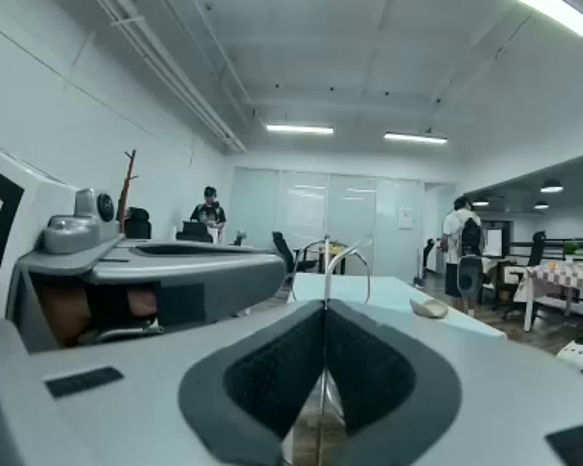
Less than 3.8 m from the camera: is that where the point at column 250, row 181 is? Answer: no
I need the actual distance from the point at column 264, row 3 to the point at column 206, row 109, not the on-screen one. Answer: 162 cm
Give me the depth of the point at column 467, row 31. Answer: 165 cm
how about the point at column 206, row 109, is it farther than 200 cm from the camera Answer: yes
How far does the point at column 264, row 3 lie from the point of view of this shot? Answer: 192 cm
